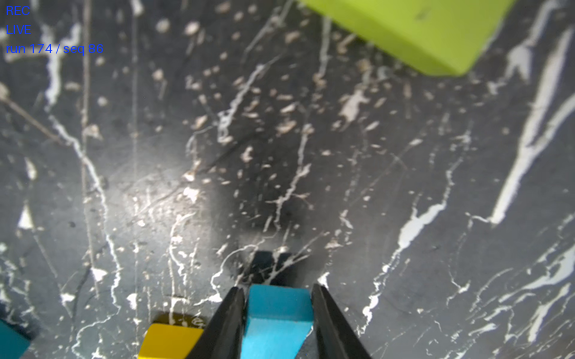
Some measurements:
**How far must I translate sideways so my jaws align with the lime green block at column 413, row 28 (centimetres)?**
For the lime green block at column 413, row 28: 3.4 centimetres to the right.

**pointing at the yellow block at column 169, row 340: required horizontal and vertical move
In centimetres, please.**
Correction is 5.7 centimetres to the left and 2.6 centimetres down.

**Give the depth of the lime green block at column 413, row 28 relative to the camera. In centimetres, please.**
Looks like 5.1 centimetres.

